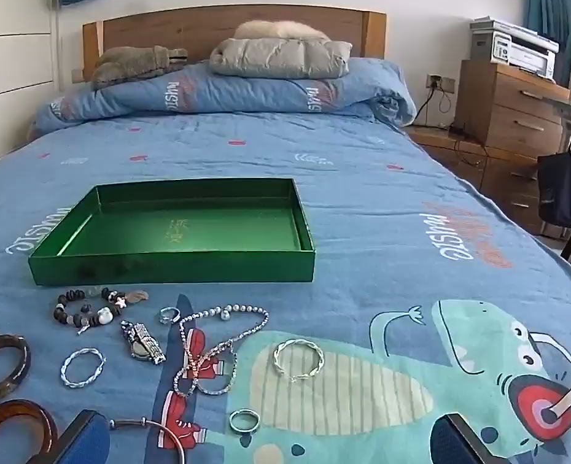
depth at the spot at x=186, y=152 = 0.84 m
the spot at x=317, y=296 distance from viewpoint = 0.35 m
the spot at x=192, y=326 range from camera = 0.30 m
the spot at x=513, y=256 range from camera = 0.46 m
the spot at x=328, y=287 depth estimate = 0.36 m
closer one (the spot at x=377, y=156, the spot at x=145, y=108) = The spot at x=377, y=156
